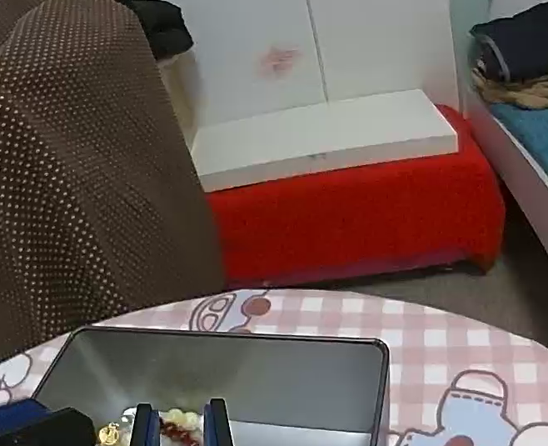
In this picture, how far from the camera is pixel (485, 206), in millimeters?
1178

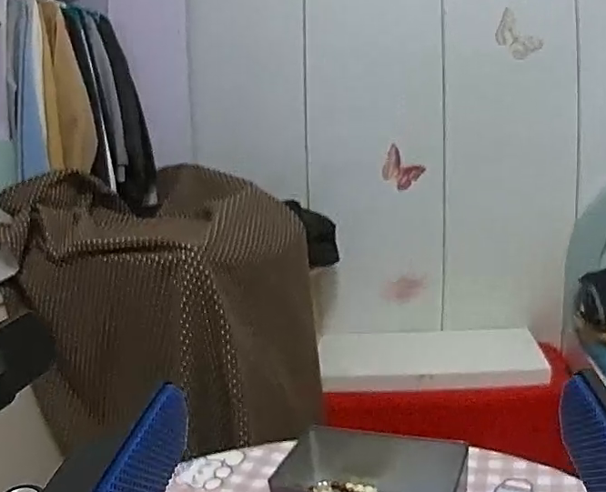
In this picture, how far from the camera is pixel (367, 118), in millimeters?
1608

